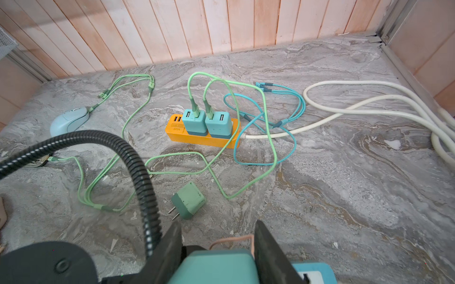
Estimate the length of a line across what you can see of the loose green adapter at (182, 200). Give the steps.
Real span ~ 4.4 cm
Endpoints: (176, 193), (194, 214)
Span in the image = sqrt((194 - 176)**2 + (214 - 193)**2) = 28 px
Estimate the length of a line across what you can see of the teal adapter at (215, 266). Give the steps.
Real span ~ 3.6 cm
Endpoints: (179, 266), (256, 266)
Span in the image = 256 - 179 = 77 px
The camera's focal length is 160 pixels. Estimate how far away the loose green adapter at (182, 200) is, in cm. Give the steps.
Distance = focal length * real span / span in the image = 160 * 4.4 / 28 = 25.1 cm
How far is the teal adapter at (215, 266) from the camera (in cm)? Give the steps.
Distance = focal length * real span / span in the image = 160 * 3.6 / 77 = 7.5 cm
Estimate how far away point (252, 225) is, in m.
0.250
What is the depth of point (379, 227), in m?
0.220
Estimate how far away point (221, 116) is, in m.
0.272
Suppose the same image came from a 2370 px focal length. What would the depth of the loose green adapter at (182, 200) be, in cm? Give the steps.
Distance = focal length * real span / span in the image = 2370 * 4.4 / 28 = 372.4 cm
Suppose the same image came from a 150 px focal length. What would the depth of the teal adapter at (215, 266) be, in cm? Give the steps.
Distance = focal length * real span / span in the image = 150 * 3.6 / 77 = 7.0 cm
